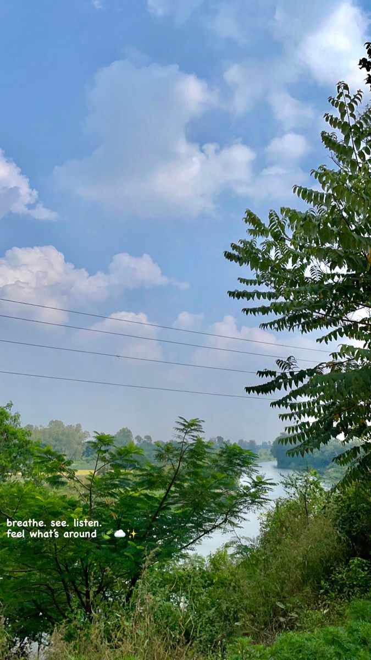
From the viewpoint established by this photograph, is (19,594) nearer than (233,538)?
Yes

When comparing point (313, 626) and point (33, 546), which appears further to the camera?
point (33, 546)

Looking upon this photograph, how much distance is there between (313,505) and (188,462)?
4507 mm

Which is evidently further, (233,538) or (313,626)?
(233,538)

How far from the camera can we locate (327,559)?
647 cm

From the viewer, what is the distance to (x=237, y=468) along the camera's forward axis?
22.8 ft

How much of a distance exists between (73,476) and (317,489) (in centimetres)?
607

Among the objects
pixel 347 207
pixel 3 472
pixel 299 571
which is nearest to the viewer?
pixel 347 207

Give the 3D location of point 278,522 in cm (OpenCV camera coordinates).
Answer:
(200, 411, 937)

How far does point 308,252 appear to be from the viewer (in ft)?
18.4

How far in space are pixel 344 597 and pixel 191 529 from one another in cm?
221

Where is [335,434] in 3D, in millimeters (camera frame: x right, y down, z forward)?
(2140, 1493, 6242)

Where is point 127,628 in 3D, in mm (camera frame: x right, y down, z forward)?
(-488, 2500, 3670)

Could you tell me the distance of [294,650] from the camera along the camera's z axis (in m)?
2.87

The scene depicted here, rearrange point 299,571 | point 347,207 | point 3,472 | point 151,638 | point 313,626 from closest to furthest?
point 151,638, point 313,626, point 347,207, point 299,571, point 3,472

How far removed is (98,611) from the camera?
4.88 m

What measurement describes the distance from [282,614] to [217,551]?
11.6 feet

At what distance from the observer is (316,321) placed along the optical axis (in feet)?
21.0

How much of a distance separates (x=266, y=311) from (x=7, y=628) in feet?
17.0

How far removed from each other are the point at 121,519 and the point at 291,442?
8.54 feet

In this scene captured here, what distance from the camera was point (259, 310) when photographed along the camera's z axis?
678 centimetres

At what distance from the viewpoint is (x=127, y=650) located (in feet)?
10.6

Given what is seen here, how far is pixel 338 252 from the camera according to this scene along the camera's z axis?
4.92m
